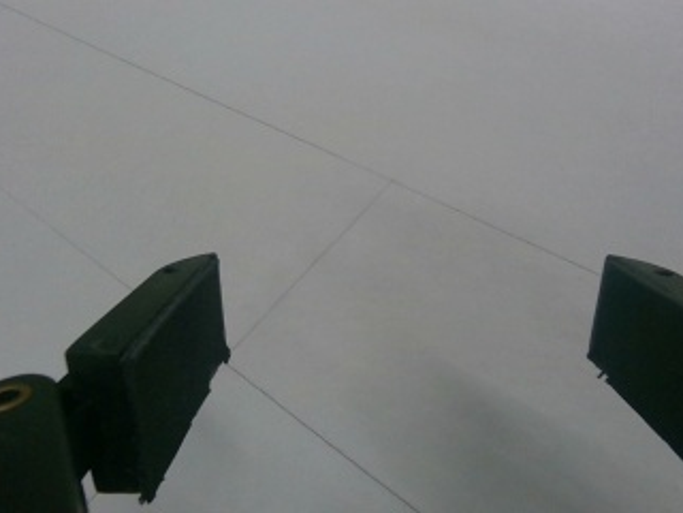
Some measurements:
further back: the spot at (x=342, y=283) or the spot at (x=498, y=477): the spot at (x=342, y=283)
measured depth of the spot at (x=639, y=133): 188 millimetres
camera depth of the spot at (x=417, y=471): 119 millimetres
